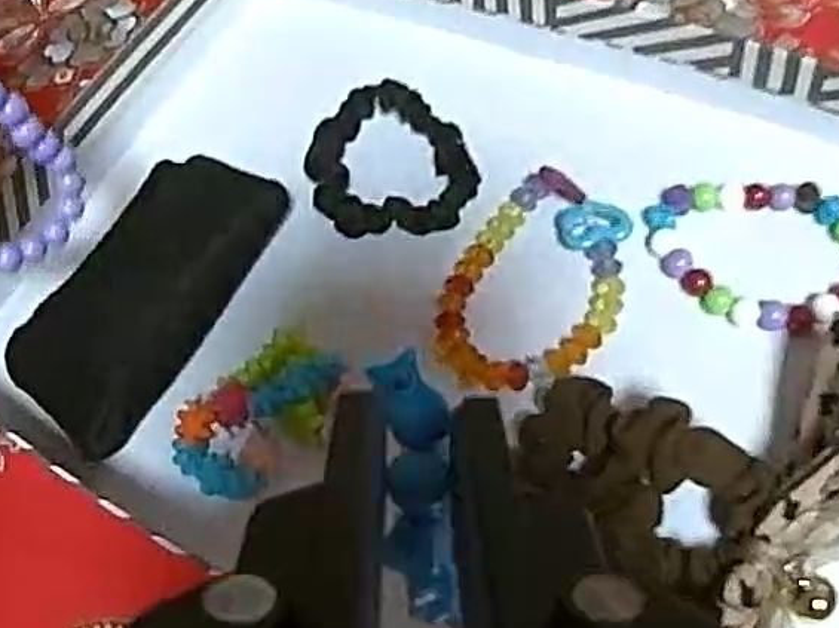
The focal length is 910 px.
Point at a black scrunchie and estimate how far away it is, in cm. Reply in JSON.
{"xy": [331, 187], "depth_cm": 32.3}
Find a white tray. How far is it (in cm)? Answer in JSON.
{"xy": [636, 101], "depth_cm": 33.2}
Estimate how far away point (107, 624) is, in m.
0.246
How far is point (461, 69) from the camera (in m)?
0.358
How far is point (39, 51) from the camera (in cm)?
42.0
